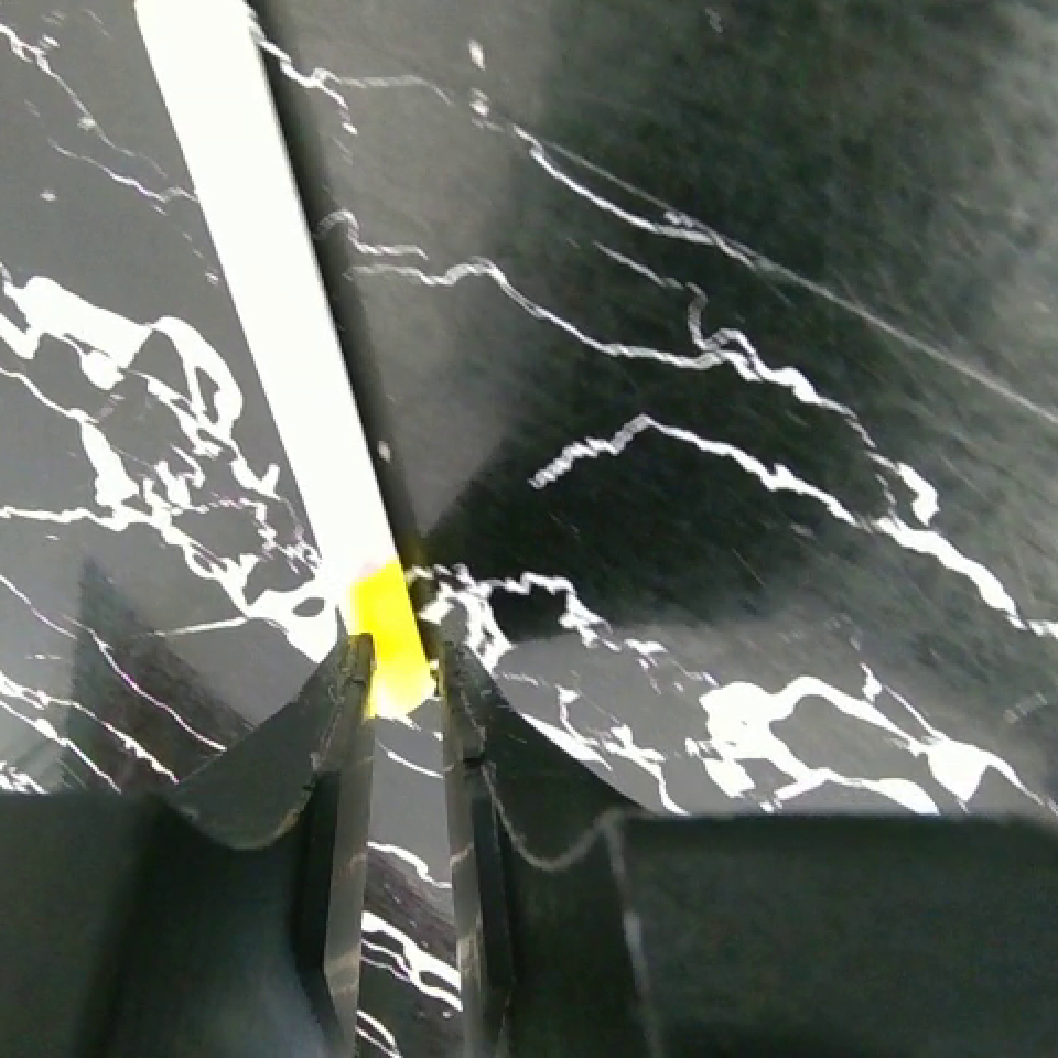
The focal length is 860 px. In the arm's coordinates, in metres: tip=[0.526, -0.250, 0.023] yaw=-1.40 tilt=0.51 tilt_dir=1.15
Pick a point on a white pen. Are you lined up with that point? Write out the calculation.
White pen: pixel (270, 331)
Where the gripper would land: (428, 628)
Gap right in the picture ≈ -0.027 m
Gap up in the picture ≈ 0.051 m
Picture right, in the arm's axes = (cos(yaw), sin(yaw)) = (cos(-1.40), sin(-1.40)) = (0.170, -0.985)
Picture up, in the arm's axes = (-sin(yaw), cos(yaw)) = (0.985, 0.170)
Move = gap right × picture right + gap up × picture up = -0.027 × (0.170, -0.985) + 0.051 × (0.985, 0.170) = (0.046, 0.035) m
Goal = tip + move = (0.526, -0.250) + (0.046, 0.035) = (0.572, -0.215) m
Length of the move = √(0.046² + 0.035²) = 0.058 m
Lined up (within 0.02 m)? 0.058 ≥ 0.02, so no
